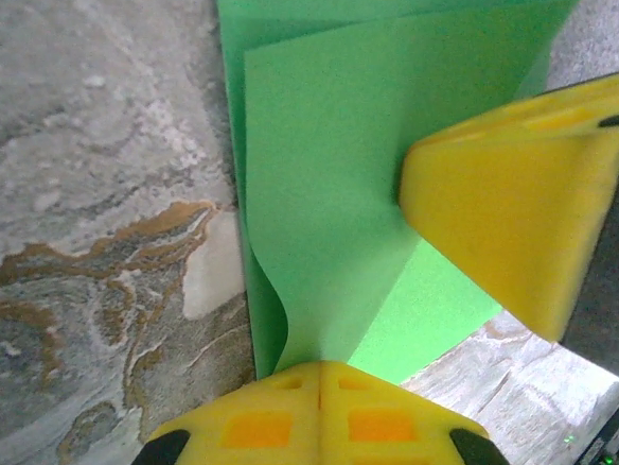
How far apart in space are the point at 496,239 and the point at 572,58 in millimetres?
87

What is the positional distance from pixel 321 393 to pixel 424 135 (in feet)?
0.183

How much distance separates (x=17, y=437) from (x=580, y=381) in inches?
12.45

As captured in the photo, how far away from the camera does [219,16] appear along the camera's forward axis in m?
0.055

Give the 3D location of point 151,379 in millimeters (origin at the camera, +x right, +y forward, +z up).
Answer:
(-26, 67, -24)

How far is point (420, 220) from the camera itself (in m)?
0.084

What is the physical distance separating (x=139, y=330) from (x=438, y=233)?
5.6 centimetres

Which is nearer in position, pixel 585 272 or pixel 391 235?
pixel 585 272

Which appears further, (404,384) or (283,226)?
(404,384)

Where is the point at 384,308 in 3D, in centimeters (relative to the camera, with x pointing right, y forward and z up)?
(1.8, 10.0, -1.8)

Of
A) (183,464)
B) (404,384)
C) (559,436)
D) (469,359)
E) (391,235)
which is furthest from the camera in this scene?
(559,436)

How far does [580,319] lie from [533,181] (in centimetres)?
2.3

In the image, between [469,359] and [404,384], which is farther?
[469,359]

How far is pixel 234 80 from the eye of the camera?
0.059 meters

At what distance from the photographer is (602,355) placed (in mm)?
65

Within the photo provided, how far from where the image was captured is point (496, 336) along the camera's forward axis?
0.154 meters

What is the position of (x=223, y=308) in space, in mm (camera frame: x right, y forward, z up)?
(-15, 72, -13)

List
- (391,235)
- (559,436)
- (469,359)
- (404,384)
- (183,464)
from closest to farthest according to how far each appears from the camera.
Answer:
(183,464) < (391,235) < (404,384) < (469,359) < (559,436)

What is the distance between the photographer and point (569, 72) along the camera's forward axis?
12.3cm

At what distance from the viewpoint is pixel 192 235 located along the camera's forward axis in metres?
0.064

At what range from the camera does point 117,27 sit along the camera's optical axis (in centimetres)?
4.9

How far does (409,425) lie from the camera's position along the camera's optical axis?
67 millimetres

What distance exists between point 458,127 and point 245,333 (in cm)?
6.1
